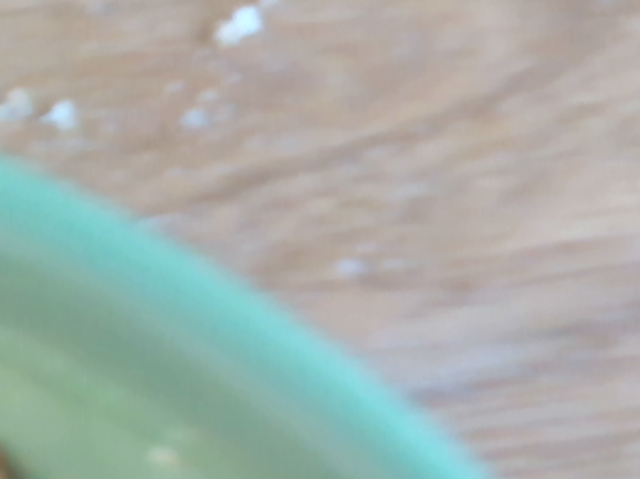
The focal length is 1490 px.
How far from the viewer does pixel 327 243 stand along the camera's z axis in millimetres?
155

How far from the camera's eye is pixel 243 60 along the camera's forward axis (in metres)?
0.155

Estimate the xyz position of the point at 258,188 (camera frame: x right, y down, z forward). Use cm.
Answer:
(-0.6, -0.5, 15.5)

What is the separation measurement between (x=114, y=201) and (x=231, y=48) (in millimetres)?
20

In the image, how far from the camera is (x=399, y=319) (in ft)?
0.510

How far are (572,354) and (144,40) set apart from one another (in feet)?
0.180

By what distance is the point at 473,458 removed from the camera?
0.156 metres

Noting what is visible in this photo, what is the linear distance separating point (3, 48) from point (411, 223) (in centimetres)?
4.6

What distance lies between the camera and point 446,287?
0.155 m

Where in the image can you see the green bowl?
(255, 418)

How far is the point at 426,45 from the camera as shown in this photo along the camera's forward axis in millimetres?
153

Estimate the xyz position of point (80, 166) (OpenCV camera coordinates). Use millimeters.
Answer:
(-25, -8, 156)

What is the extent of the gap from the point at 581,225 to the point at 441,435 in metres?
0.026

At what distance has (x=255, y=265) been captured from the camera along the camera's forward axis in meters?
0.156

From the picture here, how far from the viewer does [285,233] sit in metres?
0.156
